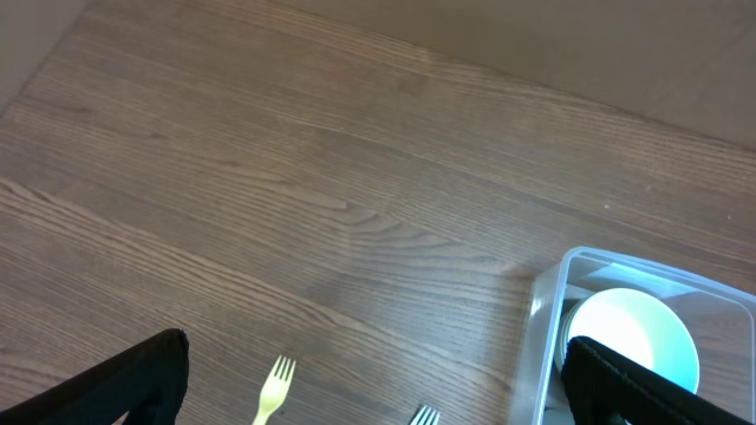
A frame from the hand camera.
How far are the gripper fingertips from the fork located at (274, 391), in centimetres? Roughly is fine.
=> About 35 cm from the fork located at (274, 391).
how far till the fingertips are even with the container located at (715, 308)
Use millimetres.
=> About 216 mm.
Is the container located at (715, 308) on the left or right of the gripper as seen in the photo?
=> Right for the container located at (715, 308).
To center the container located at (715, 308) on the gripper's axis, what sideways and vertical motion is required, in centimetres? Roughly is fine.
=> Move 32 cm to the right and 17 cm down.
